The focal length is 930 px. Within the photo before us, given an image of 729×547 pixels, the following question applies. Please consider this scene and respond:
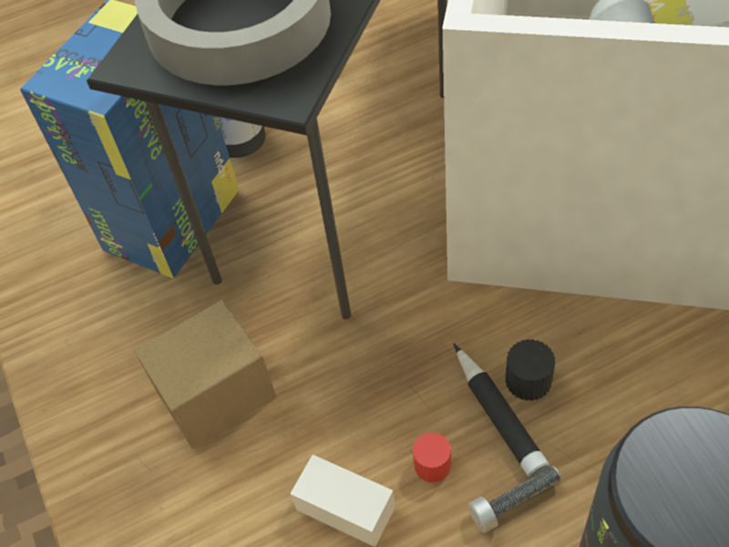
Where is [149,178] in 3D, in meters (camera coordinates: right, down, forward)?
(-0.138, -0.061, 0.598)

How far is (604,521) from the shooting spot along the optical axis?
0.42 meters

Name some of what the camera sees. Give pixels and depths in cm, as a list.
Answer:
- cap (432, 457): 54.6 cm
- box (207, 373): 55.7 cm
- bolt (510, 499): 53.7 cm

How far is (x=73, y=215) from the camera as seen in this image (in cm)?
71.1

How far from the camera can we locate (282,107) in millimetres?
455

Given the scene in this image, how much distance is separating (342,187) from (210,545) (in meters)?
0.28

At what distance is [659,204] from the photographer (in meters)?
0.54

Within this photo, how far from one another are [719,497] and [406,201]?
0.35 m

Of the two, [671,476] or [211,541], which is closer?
[671,476]

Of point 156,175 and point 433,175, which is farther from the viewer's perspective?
point 433,175

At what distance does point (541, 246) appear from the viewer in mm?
596

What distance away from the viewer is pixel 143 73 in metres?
0.48

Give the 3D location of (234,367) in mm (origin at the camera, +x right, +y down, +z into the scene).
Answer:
(-78, 57, 557)

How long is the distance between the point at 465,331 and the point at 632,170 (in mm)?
161

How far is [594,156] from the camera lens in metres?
0.52

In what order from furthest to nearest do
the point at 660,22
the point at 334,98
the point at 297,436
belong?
1. the point at 334,98
2. the point at 660,22
3. the point at 297,436

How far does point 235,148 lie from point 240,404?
23.0 cm

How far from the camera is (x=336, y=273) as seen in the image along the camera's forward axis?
59.1cm
